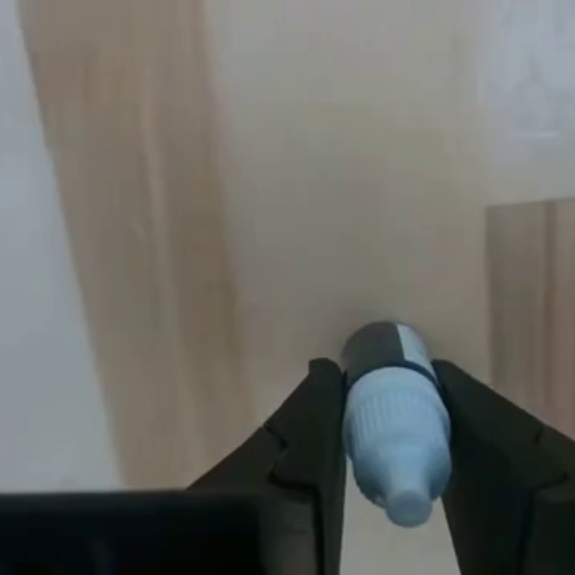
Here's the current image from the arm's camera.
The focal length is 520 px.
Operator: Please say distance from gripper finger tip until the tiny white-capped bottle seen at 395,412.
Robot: 2.9 centimetres
